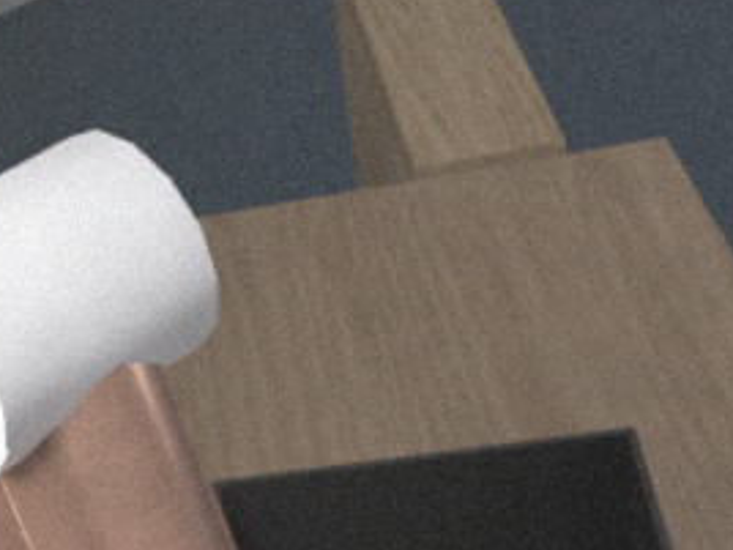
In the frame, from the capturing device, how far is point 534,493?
1.506 metres

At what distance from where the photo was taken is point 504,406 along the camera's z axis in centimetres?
181.2

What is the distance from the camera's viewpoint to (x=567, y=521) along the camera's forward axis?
152.1 centimetres

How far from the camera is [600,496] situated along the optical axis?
1511 millimetres

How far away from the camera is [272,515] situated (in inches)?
59.00
